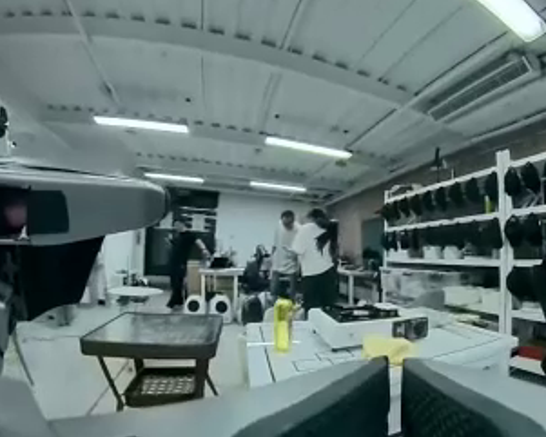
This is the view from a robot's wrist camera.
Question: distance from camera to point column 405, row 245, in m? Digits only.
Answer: 3.1

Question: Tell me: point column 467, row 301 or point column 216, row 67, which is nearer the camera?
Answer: point column 467, row 301

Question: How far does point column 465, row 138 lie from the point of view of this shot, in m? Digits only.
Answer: 2.8

